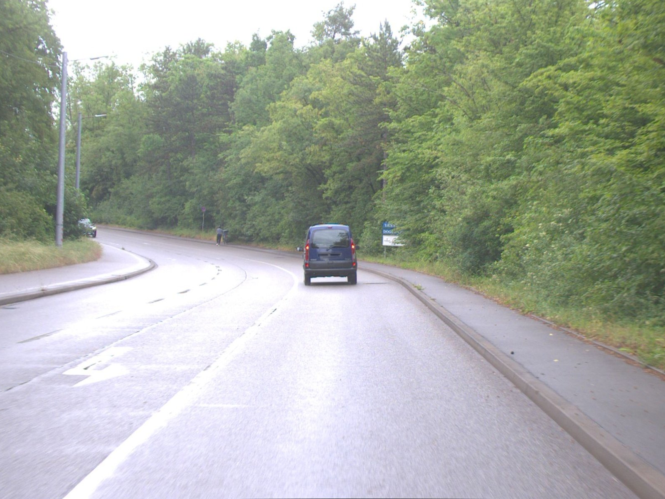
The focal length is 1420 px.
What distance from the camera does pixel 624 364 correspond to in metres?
15.4

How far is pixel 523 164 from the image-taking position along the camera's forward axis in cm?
3846

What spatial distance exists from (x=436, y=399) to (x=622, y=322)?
7.83m

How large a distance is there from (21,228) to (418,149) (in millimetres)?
19597

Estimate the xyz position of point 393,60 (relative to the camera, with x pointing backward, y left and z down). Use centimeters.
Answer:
(-7466, -322, -982)

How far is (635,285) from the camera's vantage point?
845 inches

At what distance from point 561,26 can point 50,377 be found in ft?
91.5

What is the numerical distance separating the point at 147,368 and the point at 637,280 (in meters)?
8.85

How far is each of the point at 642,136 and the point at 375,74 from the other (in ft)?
157

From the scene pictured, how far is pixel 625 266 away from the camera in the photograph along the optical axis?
854 inches

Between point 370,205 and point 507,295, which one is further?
point 370,205

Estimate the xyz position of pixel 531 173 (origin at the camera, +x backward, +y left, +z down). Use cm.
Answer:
(-3834, -538, -205)

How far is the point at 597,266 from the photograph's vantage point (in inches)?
894

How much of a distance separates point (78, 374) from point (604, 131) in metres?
14.4

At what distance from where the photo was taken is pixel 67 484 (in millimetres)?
8490

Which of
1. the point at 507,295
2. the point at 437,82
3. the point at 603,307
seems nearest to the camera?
the point at 603,307

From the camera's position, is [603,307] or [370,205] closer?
[603,307]

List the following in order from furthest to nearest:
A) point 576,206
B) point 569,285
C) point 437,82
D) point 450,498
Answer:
point 437,82, point 576,206, point 569,285, point 450,498

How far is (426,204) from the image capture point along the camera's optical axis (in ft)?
208

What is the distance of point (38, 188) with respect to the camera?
2522 inches

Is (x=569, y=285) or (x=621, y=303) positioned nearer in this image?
(x=621, y=303)

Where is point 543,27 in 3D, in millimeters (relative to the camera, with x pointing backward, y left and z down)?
(-40938, -6077, -6360)

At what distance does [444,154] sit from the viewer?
54673mm
